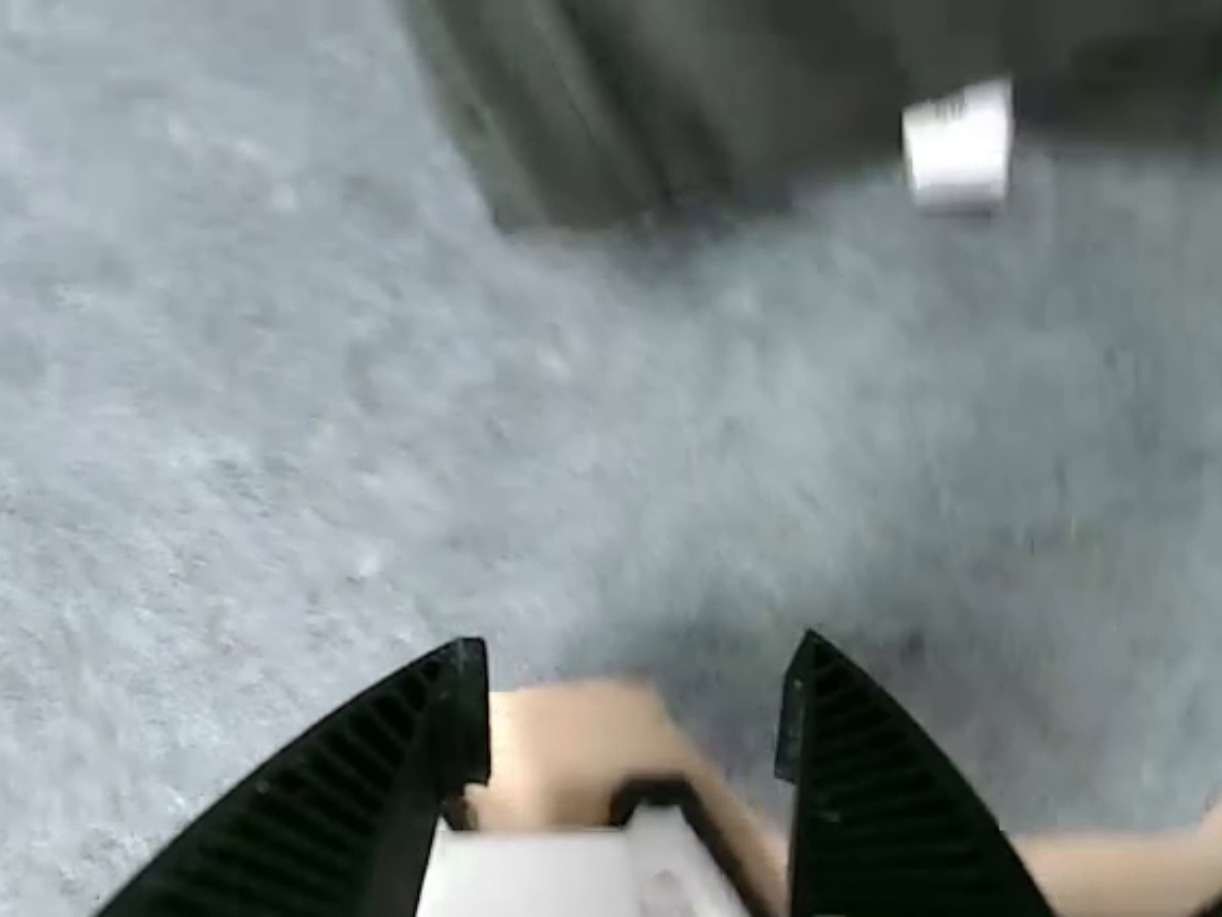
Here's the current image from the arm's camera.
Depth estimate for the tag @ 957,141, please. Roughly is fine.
16cm
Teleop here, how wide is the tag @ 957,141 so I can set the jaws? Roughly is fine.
2cm
